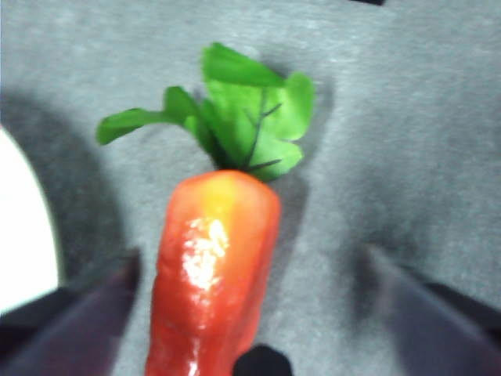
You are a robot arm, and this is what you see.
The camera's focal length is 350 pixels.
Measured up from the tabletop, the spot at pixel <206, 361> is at 1.4 inches.
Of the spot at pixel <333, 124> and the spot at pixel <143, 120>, the spot at pixel <143, 120> is higher.
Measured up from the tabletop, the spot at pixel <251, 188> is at 1.3 inches.
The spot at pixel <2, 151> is 1.0 inches above the tabletop.
